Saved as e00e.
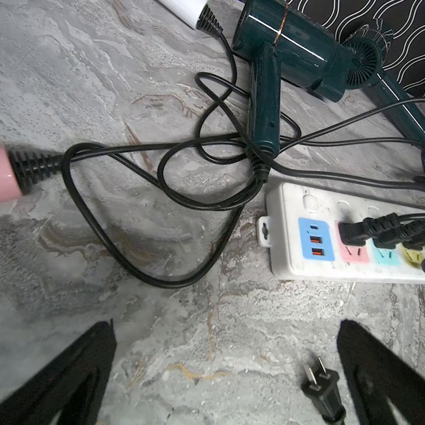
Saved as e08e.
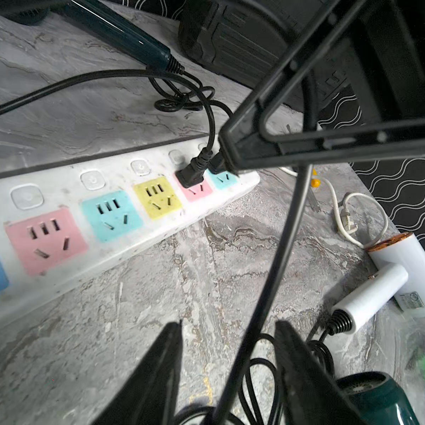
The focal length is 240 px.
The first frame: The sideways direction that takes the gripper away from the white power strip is left.
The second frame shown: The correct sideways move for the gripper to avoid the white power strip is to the right.
